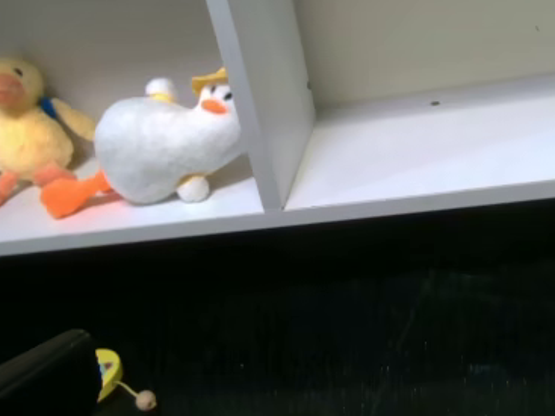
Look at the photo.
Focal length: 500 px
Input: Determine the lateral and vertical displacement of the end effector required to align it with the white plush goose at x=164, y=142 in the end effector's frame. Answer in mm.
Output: 121 left and 56 down
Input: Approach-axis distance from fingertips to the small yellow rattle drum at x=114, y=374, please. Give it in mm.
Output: 160
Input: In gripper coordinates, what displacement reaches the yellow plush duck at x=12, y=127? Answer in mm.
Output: 283 left, 78 down and 320 forward
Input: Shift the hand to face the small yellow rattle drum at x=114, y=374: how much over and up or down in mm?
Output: 153 left and 194 down
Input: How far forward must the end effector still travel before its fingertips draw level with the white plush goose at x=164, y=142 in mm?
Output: 237
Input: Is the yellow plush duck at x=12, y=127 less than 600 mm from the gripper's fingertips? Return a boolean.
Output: True
